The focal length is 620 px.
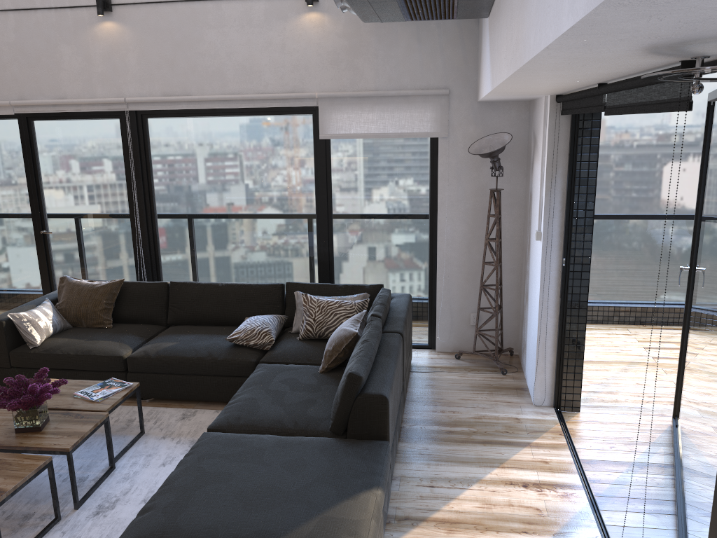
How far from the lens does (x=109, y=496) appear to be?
3294 millimetres

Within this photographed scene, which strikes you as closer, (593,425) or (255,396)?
(255,396)

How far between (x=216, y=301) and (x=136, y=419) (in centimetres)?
114

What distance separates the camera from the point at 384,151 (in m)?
5.06

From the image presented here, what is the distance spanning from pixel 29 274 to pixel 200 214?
180 cm

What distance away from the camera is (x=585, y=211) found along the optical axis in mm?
3919

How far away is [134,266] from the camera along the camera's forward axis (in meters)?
5.62

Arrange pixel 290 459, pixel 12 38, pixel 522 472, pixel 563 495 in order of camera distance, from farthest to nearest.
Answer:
pixel 12 38 > pixel 522 472 > pixel 563 495 > pixel 290 459

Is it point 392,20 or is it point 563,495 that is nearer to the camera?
point 563,495

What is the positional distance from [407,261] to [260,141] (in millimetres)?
1588

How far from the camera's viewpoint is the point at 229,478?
9.05 ft

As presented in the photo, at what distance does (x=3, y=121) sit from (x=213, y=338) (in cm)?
286

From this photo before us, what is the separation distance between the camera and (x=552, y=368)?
13.8 feet

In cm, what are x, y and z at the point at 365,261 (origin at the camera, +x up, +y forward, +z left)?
(14, 531, -6)

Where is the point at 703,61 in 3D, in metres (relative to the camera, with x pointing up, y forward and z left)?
(0.57, 1.64, -0.91)

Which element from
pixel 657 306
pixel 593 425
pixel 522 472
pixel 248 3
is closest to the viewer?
pixel 522 472

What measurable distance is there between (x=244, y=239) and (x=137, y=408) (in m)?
1.74

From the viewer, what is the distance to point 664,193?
3796cm

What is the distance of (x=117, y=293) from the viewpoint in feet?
16.4

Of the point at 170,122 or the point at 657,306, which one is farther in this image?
the point at 657,306

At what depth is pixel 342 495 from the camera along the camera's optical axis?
103 inches

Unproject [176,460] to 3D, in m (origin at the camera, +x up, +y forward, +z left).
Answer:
(-1.07, 3.64, 1.06)

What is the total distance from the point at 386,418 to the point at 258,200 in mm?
2766
